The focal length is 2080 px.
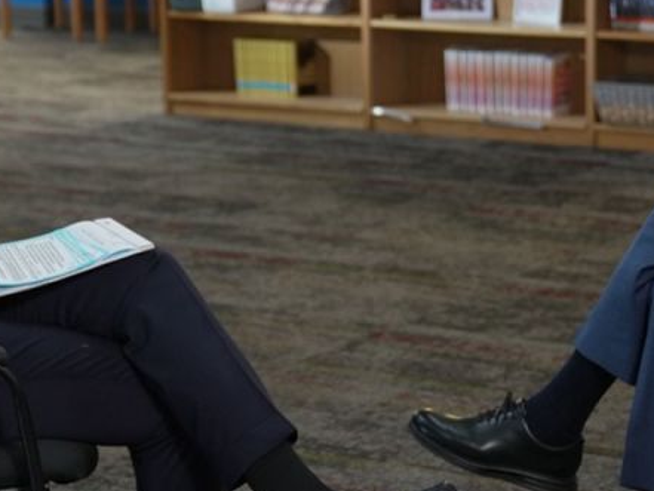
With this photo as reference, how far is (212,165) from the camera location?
7.82 meters

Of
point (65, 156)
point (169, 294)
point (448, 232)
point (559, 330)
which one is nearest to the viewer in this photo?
point (169, 294)

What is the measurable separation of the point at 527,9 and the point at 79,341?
17.9 feet

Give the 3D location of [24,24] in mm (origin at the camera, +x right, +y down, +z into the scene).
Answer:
(-1840, -1344, 12733)

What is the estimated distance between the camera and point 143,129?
8686 mm

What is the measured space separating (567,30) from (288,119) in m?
1.39

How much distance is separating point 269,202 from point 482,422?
3.69 metres

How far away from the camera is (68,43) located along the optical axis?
11.8 metres

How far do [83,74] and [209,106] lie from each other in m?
1.64

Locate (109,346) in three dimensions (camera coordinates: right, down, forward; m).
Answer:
(-0.31, 0.14, 2.95)

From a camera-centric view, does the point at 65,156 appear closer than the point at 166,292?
No

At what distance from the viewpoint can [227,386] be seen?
2873mm

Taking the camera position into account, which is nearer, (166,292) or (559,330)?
(166,292)

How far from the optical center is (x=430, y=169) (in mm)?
7593

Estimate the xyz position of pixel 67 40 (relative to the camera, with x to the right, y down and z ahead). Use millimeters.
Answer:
(-1478, -1166, 11920)

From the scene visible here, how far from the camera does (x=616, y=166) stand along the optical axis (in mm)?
7570

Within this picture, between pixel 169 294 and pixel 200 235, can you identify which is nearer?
pixel 169 294

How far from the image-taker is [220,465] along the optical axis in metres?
2.88

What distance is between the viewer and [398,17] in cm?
857

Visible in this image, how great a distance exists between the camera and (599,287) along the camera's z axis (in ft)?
18.7

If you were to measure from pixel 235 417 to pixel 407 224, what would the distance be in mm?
3765

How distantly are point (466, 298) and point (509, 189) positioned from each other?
1.65 metres

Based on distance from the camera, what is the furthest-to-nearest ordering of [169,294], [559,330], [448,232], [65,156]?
[65,156], [448,232], [559,330], [169,294]
